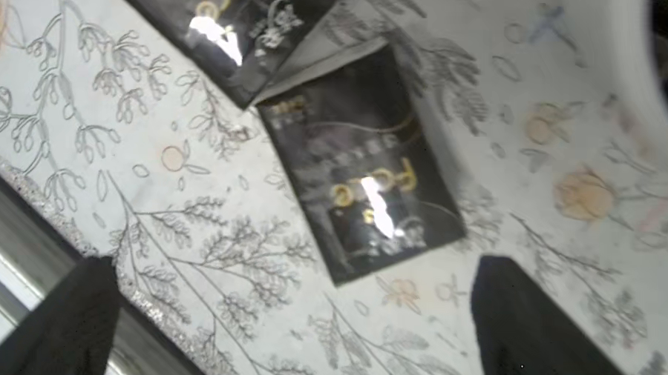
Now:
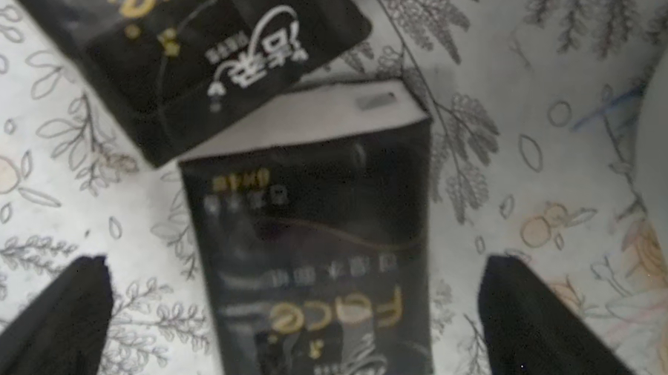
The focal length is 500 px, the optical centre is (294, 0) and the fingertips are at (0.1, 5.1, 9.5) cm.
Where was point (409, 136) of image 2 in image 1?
[380, 56]
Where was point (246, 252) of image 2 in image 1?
[304, 151]
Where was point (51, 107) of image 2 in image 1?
[193, 109]
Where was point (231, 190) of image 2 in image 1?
[284, 112]
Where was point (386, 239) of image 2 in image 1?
[383, 123]
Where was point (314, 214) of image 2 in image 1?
[334, 115]
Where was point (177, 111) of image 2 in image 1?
[244, 71]
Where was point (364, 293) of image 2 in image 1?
[384, 167]
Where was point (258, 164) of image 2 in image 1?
[295, 93]
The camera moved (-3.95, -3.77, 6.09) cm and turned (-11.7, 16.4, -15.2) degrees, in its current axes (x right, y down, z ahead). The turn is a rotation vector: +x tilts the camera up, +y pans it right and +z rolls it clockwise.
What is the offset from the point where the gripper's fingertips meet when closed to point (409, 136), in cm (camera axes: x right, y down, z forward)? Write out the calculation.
In image 1: (380, 56)
Lens distortion: small
Corrected for the turn = (380, 56) rotated by (11.7, -16.4, 15.2) degrees = (233, -45)
Disparity in y = -45 - 136 = -181 px
Pixels from centre = -45 - 0 = -45 px
Depth = (focal length * move down - pixels from centre * move ahead) / disparity = (500 * (-3.77) - (-45) * 6.09) / (-181) = (-1885 - (-274.05)) / (-181) = -1610.95 / (-181) = 8.9 cm
Right of the camera = (x - centre x) * depth / focal length = (409 - 294) * 8.9 / 500 = 2.0 cm
Down from the camera = (y - centre y) * depth / focal length = (136 - 0) * 8.9 / 500 = 2.4 cm
From the fingertips = (right, down, depth) - fingertips = (2.0, 2.4, 8.9) - (0.1, 5.1, 9.5) = (1.9, -2.7, -0.6) cm
Between the fingers? no
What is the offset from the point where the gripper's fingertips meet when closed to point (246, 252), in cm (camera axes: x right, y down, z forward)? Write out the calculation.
In image 1: (304, 151)
Lens distortion: small
Corrected for the turn = (304, 151) rotated by (11.7, -16.4, 15.2) degrees = (134, 28)
Disparity in y = 28 - 252 = -224 px
Pixels from centre = 28 - 0 = 28 px
Depth = (focal length * move down - pixels from centre * move ahead) / disparity = (500 * (-3.77) - 28 * 6.09) / (-224) = (-1885 - 170.52) / (-224) = -2055.52 / (-224) = 9.2 cm
Right of the camera ≈ -0.9 cm
Down from the camera ≈ 4.3 cm
From the fingertips = (right, down, depth) - fingertips = (-0.9, 4.3, 9.2) - (0.1, 5.1, 9.5) = (-1.0, -0.8, -0.3) cm
Between the fingers? yes
